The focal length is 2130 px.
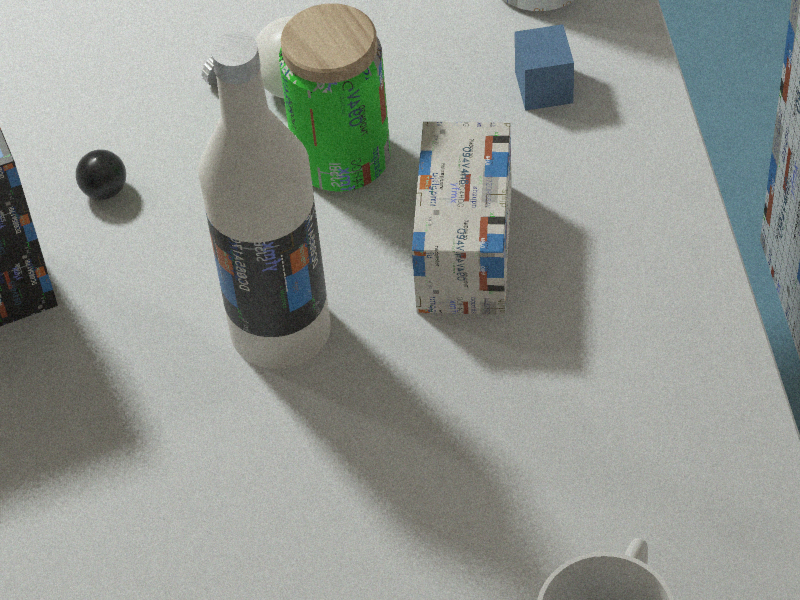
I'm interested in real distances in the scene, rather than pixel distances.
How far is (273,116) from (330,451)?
0.260m

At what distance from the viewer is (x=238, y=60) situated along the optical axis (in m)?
1.355

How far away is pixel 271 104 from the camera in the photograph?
5.704 ft

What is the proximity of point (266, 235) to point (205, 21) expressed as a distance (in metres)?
0.402

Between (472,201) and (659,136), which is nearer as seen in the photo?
(472,201)

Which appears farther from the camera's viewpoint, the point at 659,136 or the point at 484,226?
the point at 659,136

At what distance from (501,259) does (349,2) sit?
1.189 feet

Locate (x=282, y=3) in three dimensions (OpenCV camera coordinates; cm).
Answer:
(-10.0, -25.2, 180.8)

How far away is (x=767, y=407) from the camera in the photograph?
153.5 centimetres

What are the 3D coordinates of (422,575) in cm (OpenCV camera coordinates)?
(1.5, 19.0, 146.6)

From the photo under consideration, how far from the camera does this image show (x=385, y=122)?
1.650 meters

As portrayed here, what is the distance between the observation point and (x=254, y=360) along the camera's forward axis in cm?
157.7

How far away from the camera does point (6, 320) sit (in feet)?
5.290

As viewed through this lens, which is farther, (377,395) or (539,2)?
(539,2)

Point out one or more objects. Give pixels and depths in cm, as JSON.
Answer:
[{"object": "bottle", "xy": [262, 219], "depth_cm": 144.0}, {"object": "block", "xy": [544, 67], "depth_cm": 168.3}]

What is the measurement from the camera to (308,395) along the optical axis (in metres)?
1.562

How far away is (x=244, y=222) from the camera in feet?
4.732

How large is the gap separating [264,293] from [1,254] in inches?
8.02
